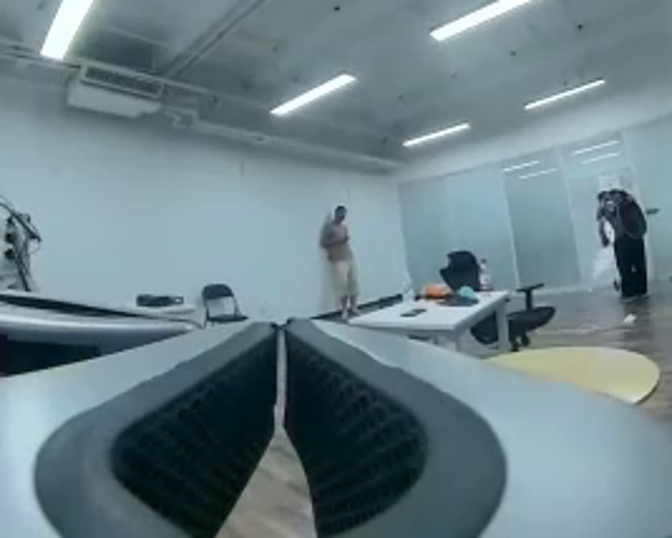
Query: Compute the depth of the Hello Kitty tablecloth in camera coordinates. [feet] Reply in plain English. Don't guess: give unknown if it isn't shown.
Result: unknown
